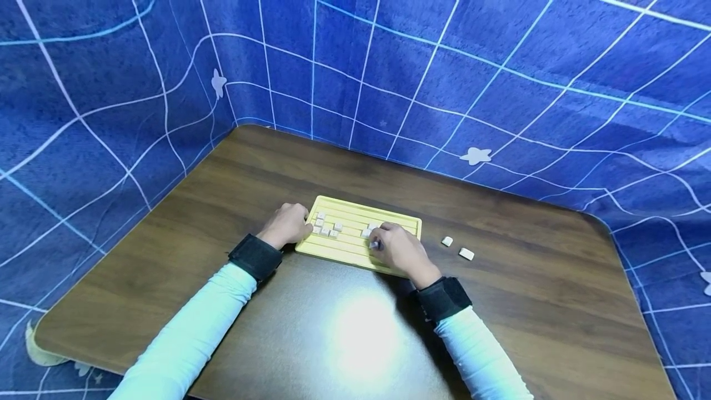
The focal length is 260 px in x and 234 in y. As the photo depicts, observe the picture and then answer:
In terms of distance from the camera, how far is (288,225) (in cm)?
43.0

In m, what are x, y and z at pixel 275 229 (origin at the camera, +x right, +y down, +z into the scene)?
(-0.139, 0.052, 0.424)

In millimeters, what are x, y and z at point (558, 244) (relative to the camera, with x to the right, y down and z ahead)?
(451, 113, 607)

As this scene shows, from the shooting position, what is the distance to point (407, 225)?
0.571m

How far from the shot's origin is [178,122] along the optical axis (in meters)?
0.459

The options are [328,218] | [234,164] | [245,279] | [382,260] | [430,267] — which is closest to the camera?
[245,279]

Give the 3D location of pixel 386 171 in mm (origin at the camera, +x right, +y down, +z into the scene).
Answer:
(63, -80, 676)

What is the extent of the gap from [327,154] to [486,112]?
380mm

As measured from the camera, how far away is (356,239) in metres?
0.530

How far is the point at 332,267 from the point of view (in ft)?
1.616

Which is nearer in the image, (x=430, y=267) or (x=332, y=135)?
(x=430, y=267)

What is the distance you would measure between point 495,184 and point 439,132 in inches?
9.25

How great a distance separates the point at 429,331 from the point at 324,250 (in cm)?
24.1

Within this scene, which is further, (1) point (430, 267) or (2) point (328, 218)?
(2) point (328, 218)

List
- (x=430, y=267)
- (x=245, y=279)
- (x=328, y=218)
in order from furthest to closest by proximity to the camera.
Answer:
(x=328, y=218)
(x=430, y=267)
(x=245, y=279)

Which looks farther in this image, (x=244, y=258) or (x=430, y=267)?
(x=430, y=267)

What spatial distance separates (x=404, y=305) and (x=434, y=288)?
4.53 inches

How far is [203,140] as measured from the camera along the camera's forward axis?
0.590m

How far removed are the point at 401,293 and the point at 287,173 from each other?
37.8cm

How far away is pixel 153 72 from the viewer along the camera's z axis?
34.8 cm

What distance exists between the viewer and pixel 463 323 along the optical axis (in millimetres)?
374

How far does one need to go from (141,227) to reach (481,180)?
74.1 cm

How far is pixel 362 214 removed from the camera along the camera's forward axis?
0.567 m
